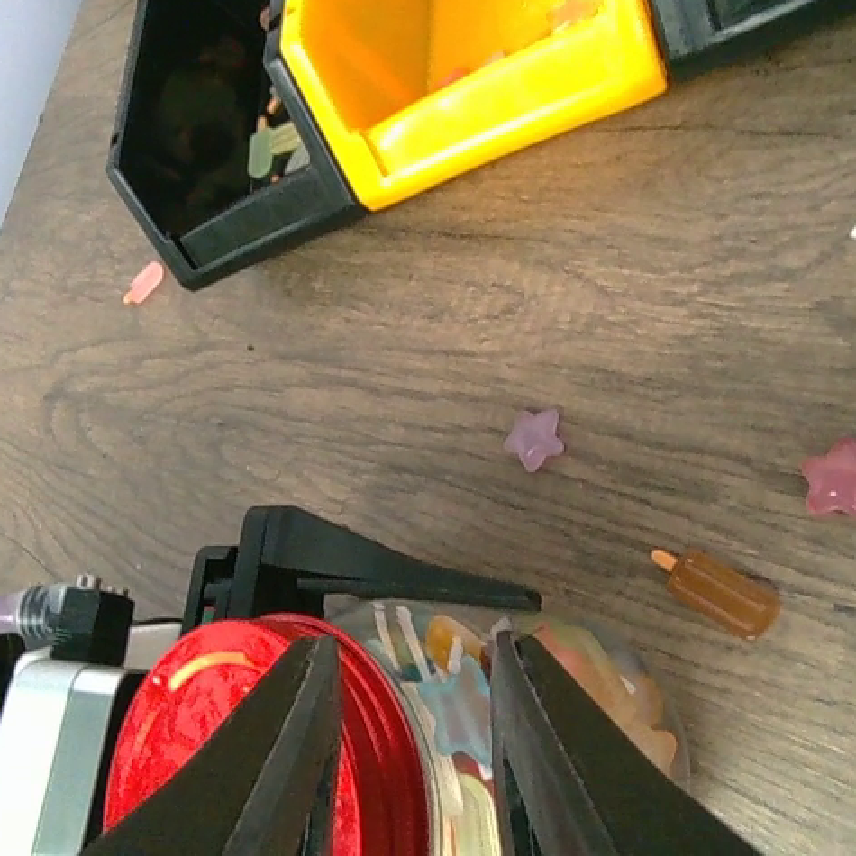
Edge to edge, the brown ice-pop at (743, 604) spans 1.4 centimetres.
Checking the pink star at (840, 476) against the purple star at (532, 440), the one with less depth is the pink star.
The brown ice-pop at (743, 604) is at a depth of 18.7 centimetres.
